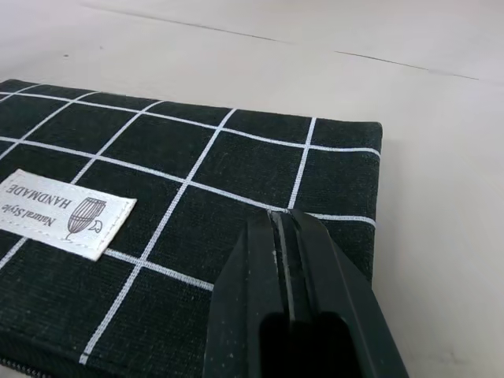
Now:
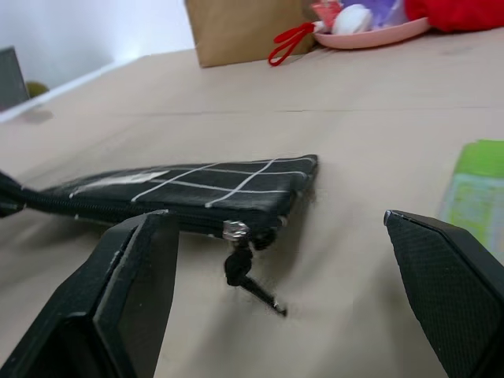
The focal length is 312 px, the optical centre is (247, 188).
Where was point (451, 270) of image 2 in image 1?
on the gripper
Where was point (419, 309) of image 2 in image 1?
on the gripper
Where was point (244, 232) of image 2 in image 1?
moved
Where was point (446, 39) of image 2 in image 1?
out of view
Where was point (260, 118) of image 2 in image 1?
[308, 68]
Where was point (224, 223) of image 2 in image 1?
moved
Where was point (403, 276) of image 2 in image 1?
on the gripper
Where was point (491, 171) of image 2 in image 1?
out of view
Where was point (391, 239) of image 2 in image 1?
on the gripper
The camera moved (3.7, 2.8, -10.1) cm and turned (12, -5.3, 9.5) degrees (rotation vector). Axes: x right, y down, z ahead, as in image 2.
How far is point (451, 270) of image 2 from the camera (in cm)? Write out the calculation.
In image 1: it moves with the camera, so can't triangulate
Depth by eye: about 6.8 cm
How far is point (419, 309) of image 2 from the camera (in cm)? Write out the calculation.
In image 1: it moves with the camera, so can't triangulate
Depth by eye: about 8.2 cm
